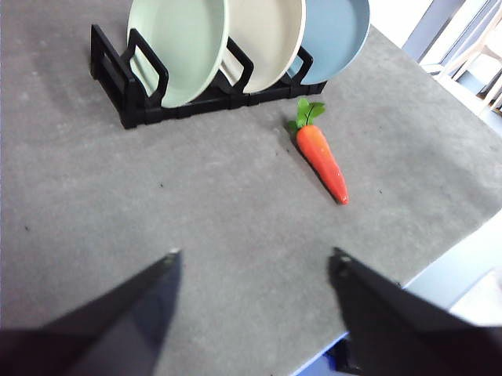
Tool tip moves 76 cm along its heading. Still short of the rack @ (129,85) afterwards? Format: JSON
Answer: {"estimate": false}
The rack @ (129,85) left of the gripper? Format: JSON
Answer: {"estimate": true}
